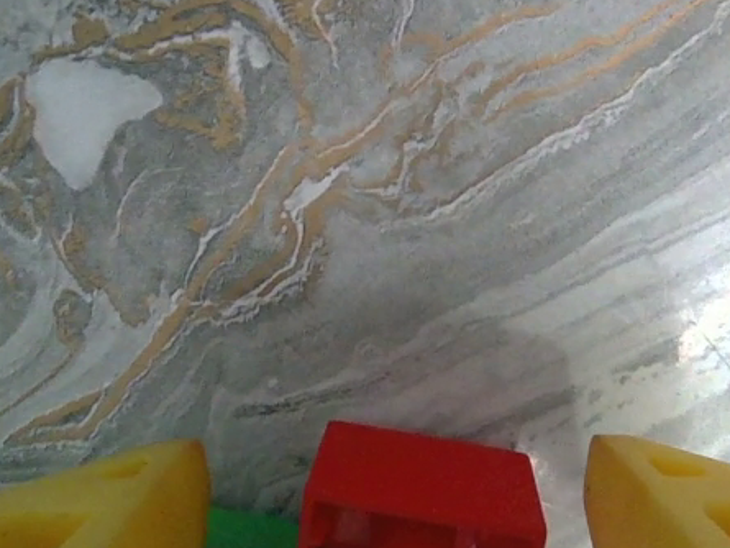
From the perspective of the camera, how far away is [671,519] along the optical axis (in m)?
0.07

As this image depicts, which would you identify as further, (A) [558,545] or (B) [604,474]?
(A) [558,545]

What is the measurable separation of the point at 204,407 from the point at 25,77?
0.196ft

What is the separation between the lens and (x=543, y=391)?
10.2 cm

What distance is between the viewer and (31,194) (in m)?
0.10

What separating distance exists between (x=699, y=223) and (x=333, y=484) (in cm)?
6.4

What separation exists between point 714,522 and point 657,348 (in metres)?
0.04

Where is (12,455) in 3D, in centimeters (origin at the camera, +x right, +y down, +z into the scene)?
(-6.3, 3.2, 11.8)

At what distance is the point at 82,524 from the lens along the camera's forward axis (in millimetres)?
70

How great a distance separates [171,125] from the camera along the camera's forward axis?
9.8 centimetres

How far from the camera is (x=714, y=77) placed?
86 mm

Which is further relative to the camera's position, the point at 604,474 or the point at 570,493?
the point at 570,493

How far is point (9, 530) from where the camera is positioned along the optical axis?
0.07m

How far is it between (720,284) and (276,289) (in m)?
0.07

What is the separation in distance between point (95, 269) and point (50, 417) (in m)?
0.03

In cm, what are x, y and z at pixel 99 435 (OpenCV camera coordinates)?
(-4.6, 2.8, 11.4)

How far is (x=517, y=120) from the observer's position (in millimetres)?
91

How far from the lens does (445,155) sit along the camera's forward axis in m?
0.09

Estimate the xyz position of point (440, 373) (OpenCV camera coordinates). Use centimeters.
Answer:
(1.2, 1.6, 10.4)

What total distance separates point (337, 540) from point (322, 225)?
0.154 feet
